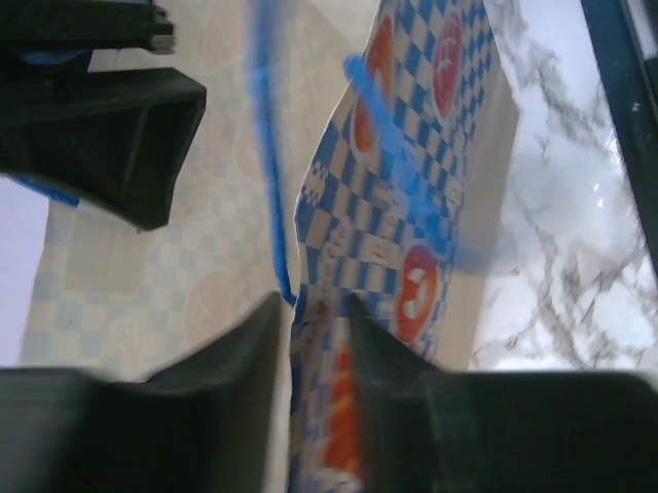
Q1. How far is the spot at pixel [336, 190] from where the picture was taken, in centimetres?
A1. 14.2cm from the camera.

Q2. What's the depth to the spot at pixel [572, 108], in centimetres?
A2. Maybe 39.3cm.

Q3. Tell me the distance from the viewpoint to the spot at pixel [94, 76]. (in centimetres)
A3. Close to 12.7cm.

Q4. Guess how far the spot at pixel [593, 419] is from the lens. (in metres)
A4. Estimated at 0.032m.

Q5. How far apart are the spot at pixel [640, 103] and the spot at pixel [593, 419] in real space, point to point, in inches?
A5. approx 17.8in

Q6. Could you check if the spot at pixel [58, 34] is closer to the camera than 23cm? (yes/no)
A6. yes

